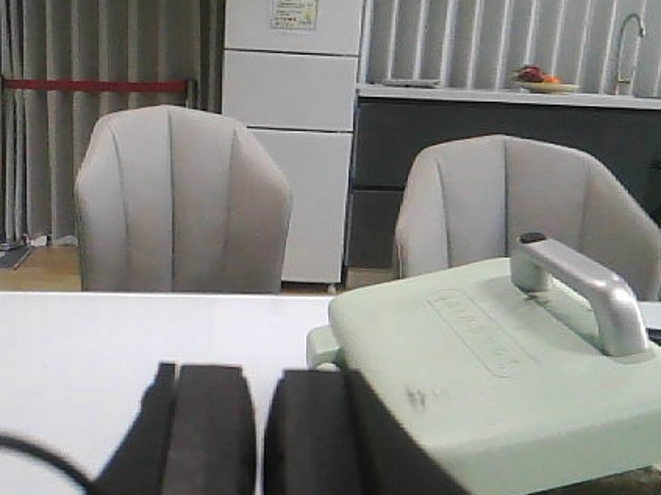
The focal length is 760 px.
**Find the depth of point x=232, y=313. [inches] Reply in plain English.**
From the lens, point x=232, y=313 is about 33.8 inches away.

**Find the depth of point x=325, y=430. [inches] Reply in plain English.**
From the lens, point x=325, y=430 is about 3.9 inches away.

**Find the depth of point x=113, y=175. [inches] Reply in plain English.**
From the lens, point x=113, y=175 is about 64.1 inches away.

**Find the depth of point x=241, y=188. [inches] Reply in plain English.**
From the lens, point x=241, y=188 is about 68.6 inches away.

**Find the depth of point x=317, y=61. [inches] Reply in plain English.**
From the lens, point x=317, y=61 is about 127.3 inches away.

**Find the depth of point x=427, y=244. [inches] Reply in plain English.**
From the lens, point x=427, y=244 is about 54.2 inches away.

